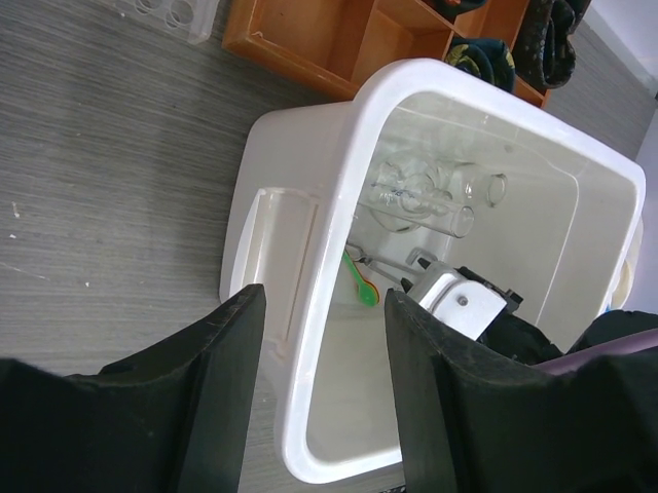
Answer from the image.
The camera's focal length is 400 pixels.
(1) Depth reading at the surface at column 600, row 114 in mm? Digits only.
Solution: 611
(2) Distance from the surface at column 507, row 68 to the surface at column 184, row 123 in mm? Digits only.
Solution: 290
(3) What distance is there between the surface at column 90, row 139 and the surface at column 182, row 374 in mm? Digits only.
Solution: 260
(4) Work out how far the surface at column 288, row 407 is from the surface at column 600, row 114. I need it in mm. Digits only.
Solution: 667
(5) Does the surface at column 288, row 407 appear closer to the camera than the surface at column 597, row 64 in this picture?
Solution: yes
